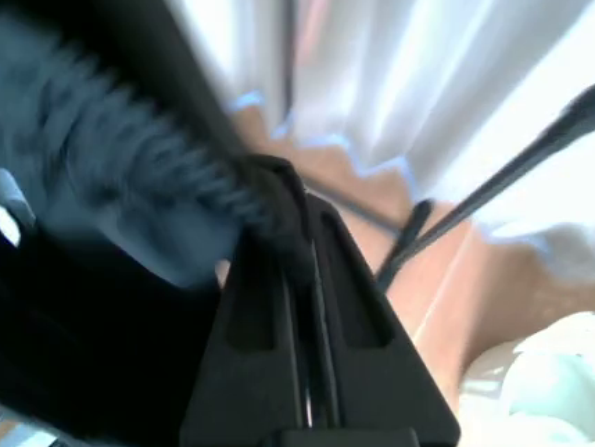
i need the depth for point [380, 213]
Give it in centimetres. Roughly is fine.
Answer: 127
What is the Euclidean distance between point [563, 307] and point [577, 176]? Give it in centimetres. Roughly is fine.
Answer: 49
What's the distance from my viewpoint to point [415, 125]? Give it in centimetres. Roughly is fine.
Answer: 107
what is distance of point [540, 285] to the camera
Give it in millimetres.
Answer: 1222
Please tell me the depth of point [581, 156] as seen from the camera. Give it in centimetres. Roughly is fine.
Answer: 83
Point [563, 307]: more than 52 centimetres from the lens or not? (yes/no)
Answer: yes
